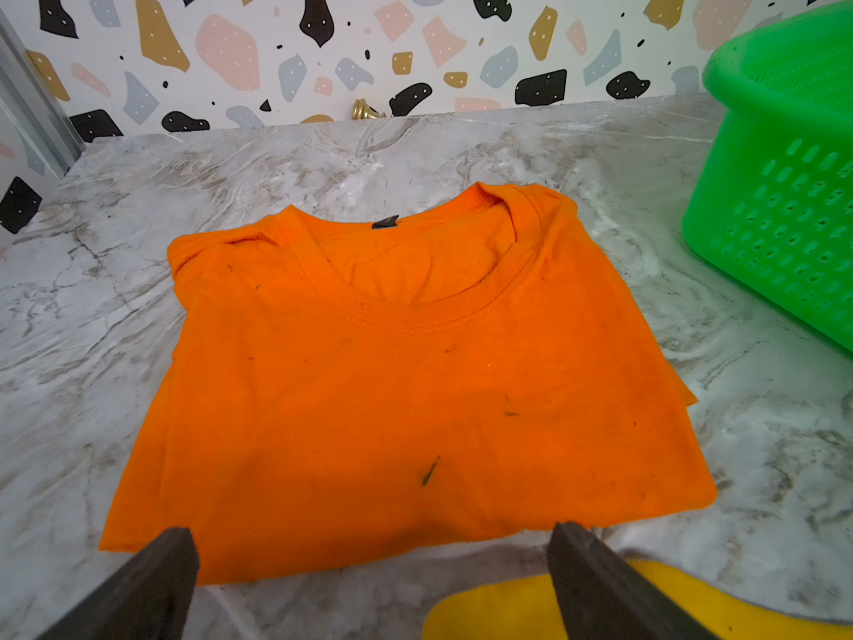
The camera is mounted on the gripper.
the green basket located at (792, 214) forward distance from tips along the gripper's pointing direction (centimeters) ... 12.5
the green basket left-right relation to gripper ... right
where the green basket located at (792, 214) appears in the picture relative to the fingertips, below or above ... above
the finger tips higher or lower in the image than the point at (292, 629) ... higher
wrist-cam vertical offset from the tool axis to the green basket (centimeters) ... up: 5.6
